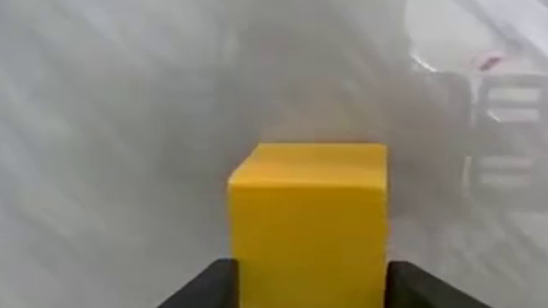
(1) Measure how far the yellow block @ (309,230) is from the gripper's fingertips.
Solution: Close to 1.2 cm.
